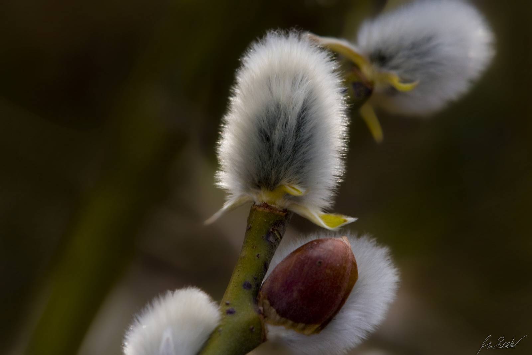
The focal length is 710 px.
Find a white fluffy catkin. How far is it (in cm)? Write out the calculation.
Pixel: (284, 128)
Opposite edges: (280, 206), (291, 31)
Size in the image = sqrt((291 - 280)^2 + (206 - 31)^2) = 175 px
True size ≈ 1.8 cm
Depth = focal length * true size / size in the image = 710 * 1.8 / 175 = 7.3 cm
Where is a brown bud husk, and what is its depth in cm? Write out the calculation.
Pixel: (310, 285)
Opposite edges: (268, 323), (350, 246)
Size in the image = sqrt((350 - 268)^2 + (323 - 246)^2) = 112 px
True size ≈ 1.1 cm
Depth = focal length * true size / size in the image = 710 * 1.1 / 112 = 7.0 cm
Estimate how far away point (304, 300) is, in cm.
6.7
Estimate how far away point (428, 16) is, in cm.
9.7
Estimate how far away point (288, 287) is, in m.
0.067
